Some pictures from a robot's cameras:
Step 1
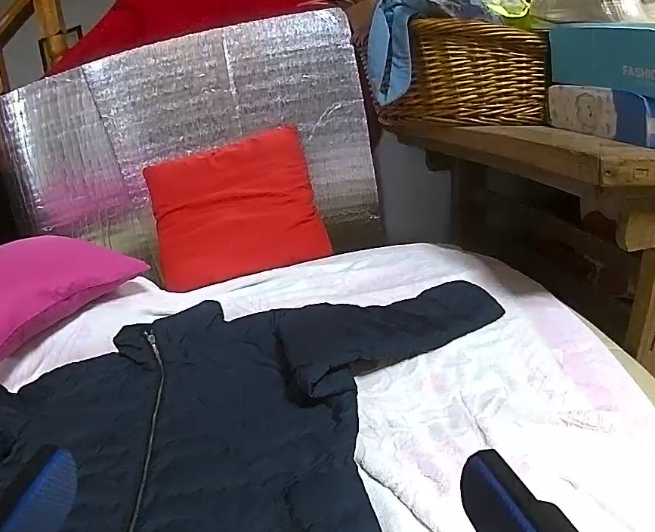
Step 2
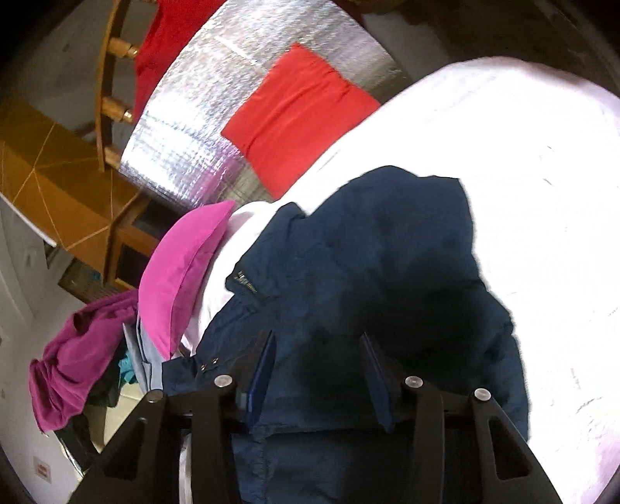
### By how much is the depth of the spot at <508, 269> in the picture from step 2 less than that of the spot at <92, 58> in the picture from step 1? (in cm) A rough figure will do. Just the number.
88

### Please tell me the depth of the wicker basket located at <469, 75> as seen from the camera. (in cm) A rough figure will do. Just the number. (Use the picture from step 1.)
78

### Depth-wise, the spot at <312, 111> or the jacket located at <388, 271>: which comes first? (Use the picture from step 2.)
jacket located at <388, 271>

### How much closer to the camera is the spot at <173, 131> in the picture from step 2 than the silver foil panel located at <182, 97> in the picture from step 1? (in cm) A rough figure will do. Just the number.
46

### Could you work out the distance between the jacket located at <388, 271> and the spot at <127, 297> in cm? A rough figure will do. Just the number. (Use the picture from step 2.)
102

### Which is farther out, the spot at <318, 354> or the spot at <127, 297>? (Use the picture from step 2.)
spot at <127, 297>

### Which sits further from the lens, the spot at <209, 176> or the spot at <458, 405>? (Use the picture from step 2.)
spot at <209, 176>

